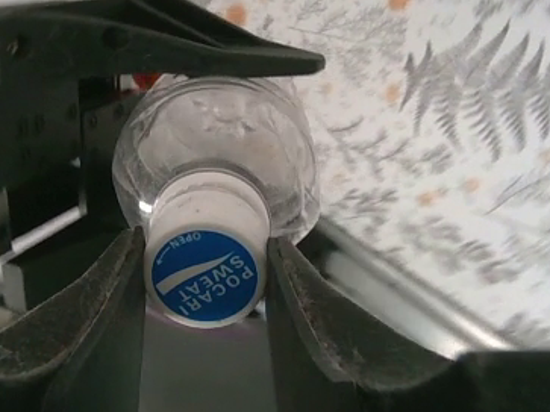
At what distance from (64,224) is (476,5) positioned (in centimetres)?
36.8

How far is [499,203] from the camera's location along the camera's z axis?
1.483ft

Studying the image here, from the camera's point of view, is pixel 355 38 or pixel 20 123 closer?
pixel 20 123

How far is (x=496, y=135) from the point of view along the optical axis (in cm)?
45.3

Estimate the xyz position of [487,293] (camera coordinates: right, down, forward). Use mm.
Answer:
(155, 64, 461)

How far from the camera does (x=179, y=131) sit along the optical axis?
0.192 metres

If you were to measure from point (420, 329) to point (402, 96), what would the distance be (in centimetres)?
19.4

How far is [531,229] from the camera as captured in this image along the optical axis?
0.436 metres

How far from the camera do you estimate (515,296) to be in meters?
0.444

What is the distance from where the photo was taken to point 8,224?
0.680 ft

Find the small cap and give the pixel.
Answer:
[206,276]

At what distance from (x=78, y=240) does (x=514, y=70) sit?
1.157 feet

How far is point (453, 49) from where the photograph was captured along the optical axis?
1.564 ft

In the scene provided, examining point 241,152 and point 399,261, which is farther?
point 399,261

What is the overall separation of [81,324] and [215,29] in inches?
6.78

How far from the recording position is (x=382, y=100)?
530 millimetres

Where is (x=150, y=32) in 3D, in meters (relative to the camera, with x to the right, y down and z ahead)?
(-0.042, -0.058, 0.195)

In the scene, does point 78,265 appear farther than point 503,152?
No
